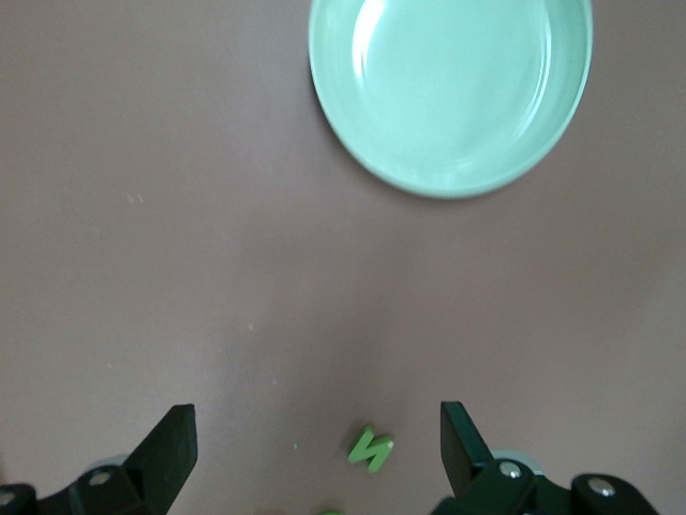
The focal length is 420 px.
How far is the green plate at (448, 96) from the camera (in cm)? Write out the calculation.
Physical size ≈ 18.7 cm
Opposite edges: (319, 98), (579, 98)
Size in pixels = 579 − 319 = 260 px
Depth = focal length × physical size ÷ size in pixels = 420 × 18.7 ÷ 260 = 30.2 cm
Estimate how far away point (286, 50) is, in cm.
29.7
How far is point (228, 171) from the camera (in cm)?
30.9
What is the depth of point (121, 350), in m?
0.326
